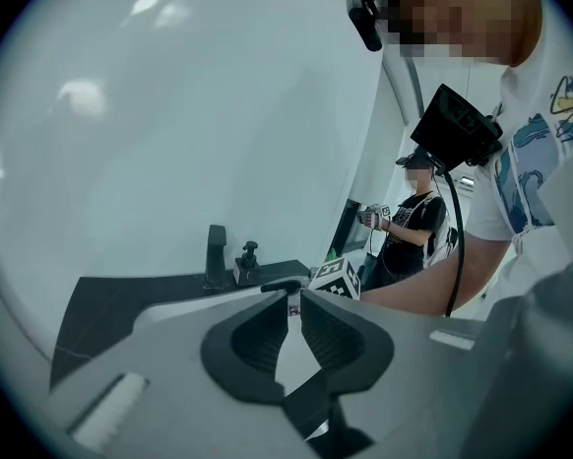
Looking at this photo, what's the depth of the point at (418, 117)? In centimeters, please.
approx. 141.0 cm

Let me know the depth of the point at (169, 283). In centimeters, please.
approx. 36.3 cm

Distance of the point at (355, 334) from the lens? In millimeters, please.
approx. 55 mm

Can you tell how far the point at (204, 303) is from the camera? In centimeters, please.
approx. 36.4 cm

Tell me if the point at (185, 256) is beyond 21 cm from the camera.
yes

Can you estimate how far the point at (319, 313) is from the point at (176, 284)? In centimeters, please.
approx. 45.7 cm

